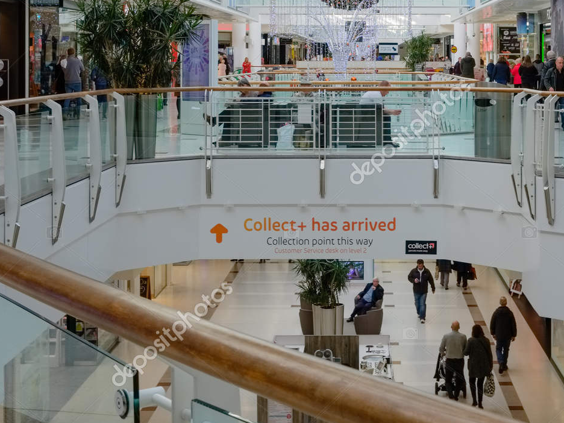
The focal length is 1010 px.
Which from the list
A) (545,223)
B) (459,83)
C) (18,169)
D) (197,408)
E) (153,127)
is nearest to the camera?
(197,408)

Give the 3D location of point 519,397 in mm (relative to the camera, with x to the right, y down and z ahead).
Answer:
(3811, 2987, 15906)

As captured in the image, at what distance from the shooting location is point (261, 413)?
59.2 inches

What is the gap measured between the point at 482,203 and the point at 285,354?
11.7 meters

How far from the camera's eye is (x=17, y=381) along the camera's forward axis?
2.05m

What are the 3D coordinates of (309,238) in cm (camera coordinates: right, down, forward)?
(36, 36, 1335)

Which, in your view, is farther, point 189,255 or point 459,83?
point 459,83

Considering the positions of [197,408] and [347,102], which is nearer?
[197,408]

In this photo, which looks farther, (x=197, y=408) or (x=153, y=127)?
(x=153, y=127)

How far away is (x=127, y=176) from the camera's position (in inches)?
497

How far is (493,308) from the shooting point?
22.2 meters

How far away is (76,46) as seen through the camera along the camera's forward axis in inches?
943

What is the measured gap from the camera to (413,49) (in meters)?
41.9

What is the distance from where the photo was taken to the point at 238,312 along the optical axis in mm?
22323

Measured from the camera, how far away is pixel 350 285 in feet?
83.6

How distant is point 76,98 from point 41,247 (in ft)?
6.47

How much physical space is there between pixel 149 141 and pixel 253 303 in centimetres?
1109

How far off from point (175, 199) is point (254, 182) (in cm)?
107

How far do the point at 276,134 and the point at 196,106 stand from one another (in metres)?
1.11

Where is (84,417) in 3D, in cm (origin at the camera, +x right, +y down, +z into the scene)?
(-35, 37, 181)

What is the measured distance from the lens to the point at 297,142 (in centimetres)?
1346

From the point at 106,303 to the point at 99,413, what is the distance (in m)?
0.26

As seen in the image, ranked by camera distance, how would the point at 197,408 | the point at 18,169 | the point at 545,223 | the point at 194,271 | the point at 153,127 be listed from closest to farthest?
the point at 197,408 < the point at 18,169 < the point at 545,223 < the point at 153,127 < the point at 194,271
